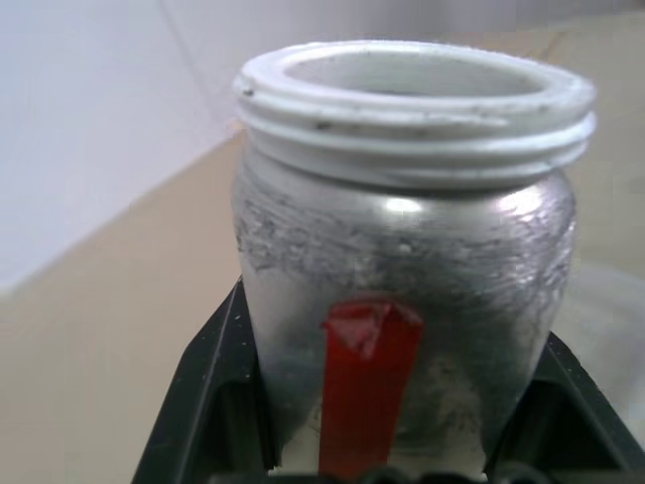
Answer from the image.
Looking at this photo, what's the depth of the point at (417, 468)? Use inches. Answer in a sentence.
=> Relative to the camera, the point at (417, 468) sits at a depth of 2.4 in.
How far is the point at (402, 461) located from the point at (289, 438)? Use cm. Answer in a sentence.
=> The direct distance between the point at (402, 461) and the point at (289, 438) works out to 1.8 cm.
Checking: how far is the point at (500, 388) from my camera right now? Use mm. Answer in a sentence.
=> Relative to the camera, the point at (500, 388) sits at a depth of 57 mm.
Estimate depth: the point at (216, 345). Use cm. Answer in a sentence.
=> The camera is separated from the point at (216, 345) by 6.5 cm.
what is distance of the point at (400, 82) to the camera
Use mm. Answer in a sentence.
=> The distance between the lens and the point at (400, 82) is 68 mm.
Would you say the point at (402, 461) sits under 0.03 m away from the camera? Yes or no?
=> No.
